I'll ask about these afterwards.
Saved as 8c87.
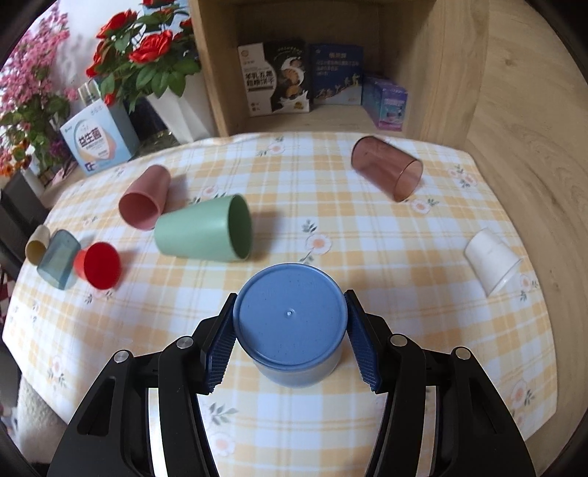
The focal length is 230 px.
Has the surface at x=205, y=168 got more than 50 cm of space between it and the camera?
No

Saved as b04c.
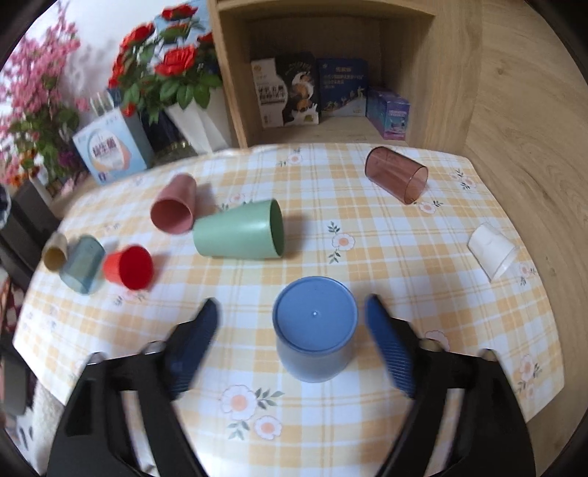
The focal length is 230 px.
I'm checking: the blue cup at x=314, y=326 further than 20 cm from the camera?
No

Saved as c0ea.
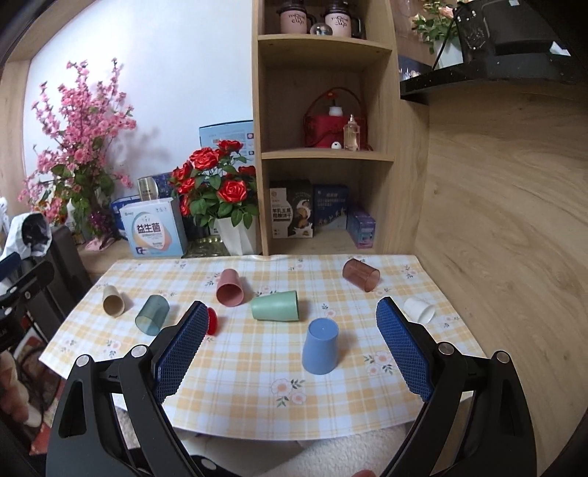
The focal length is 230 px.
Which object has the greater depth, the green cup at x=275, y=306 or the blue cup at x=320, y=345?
green cup

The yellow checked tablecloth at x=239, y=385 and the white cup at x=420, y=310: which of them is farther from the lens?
white cup

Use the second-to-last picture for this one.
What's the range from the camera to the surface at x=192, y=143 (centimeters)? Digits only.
47.7

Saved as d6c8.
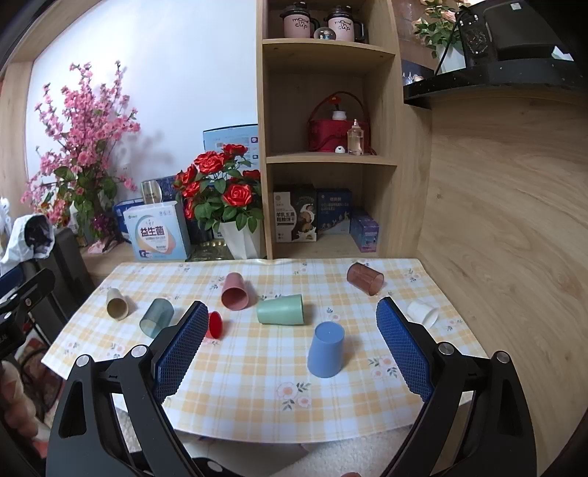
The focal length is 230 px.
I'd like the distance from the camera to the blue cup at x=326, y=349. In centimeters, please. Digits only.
34.9

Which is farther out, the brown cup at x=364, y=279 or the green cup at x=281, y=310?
brown cup

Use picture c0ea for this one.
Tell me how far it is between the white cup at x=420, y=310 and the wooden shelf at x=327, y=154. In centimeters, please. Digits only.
47.9

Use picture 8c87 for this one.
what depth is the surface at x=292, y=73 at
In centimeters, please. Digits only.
46.3

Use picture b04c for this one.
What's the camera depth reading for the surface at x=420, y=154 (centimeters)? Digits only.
41.3

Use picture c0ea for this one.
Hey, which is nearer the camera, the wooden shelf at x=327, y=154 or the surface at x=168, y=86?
wooden shelf at x=327, y=154

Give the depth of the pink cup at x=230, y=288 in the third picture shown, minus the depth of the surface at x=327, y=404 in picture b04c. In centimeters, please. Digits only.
41.4

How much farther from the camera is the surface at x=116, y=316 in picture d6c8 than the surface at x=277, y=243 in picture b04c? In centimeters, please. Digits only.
19.9

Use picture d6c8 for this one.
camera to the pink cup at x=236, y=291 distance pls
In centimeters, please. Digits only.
59.2

